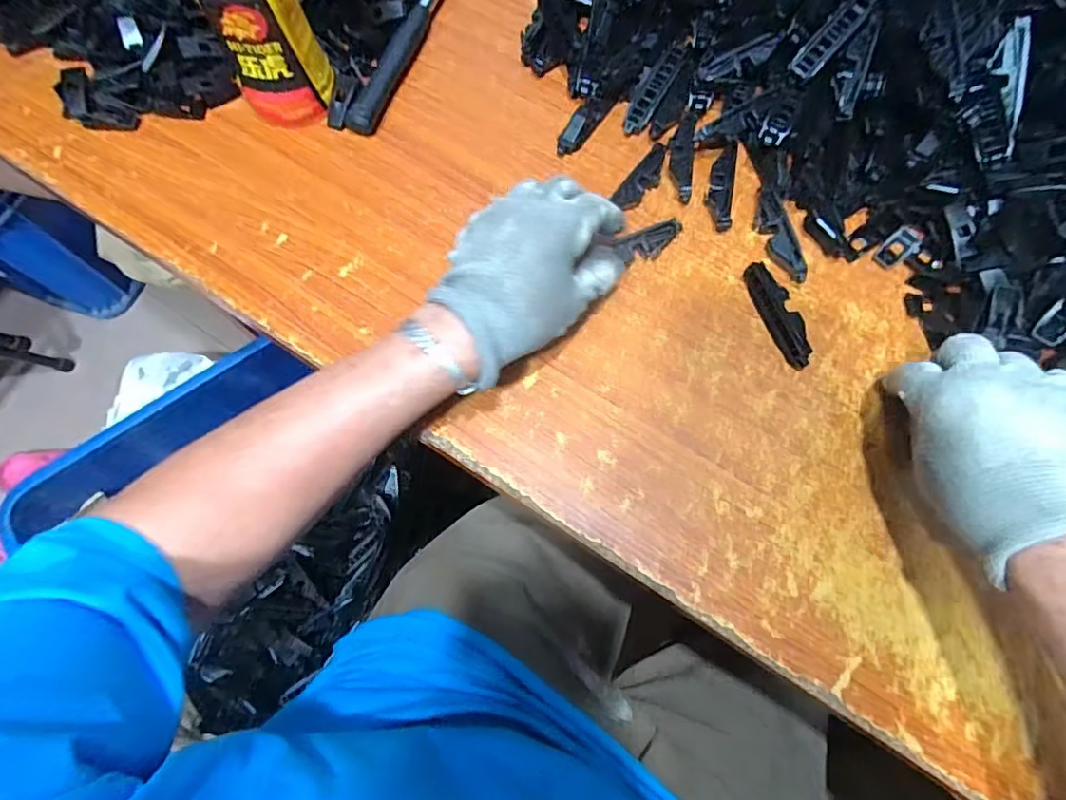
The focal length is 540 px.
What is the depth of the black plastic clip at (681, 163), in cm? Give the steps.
Endpoints: (688, 111), (680, 202)
Actual span ≈ 7.2 cm
Apparent span = √((688 − 680)² + (202 − 111)²) = 91 px
Depth = focal length × actual span / apparent span = 540 × 7.2 / 91 = 42.7 cm
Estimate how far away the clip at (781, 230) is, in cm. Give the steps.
Endpoints: (759, 191), (800, 283)
Actual span ≈ 7.5 cm
Apparent span = √((800 − 759)² + (283 − 191)²) = 101 px
Depth = focal length × actual span / apparent span = 540 × 7.5 / 101 = 40.1 cm
